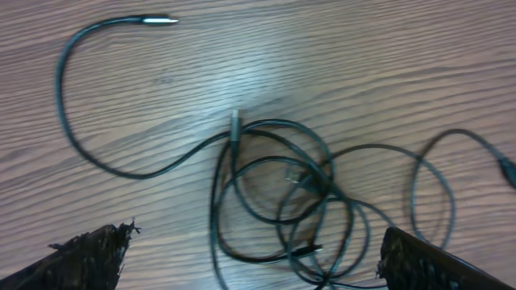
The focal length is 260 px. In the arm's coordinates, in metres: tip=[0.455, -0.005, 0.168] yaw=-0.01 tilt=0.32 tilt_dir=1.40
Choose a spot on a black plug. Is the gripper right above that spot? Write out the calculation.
Black plug: at (508, 166)
Spot straight below the gripper: (247, 162)
Gap right in the picture ≈ 0.275 m
Gap up in the picture ≈ -0.006 m
Picture right, in the arm's axes = (cos(yaw), sin(yaw)) = (cos(-0.01), sin(-0.01)) = (1.000, -0.010)
Picture up, in the arm's axes = (-sin(yaw), cos(yaw)) = (0.010, 1.000)
Move = gap right · picture right + gap up · picture up = 0.275 · (1.000, -0.010) + (-0.006) · (0.010, 1.000) = (0.275, -0.009) m
Target = tip + move = (0.455, -0.005) + (0.275, -0.009) = (0.730, -0.014) m
Distance to move = √(0.275² + (-0.009)²) = 0.275 m
Lined up (within 0.02 m)? 0.275 ≥ 0.02, so no
